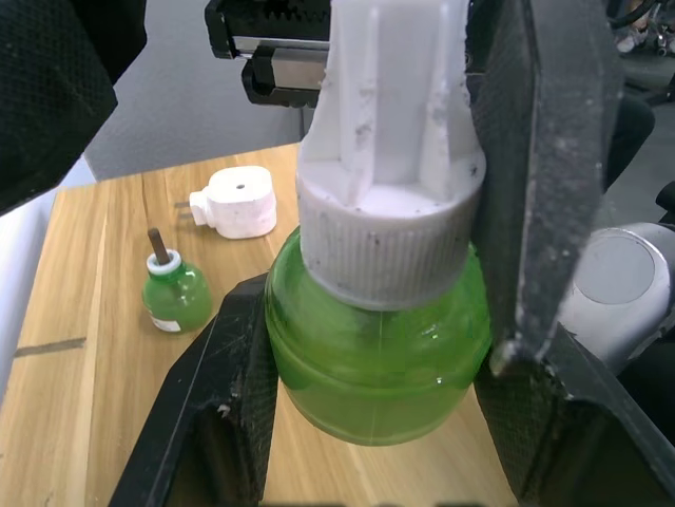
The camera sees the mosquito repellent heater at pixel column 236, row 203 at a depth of 14 inches.
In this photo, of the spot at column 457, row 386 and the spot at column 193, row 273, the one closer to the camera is the spot at column 457, row 386.
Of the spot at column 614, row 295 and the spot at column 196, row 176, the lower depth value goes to the spot at column 614, row 295.
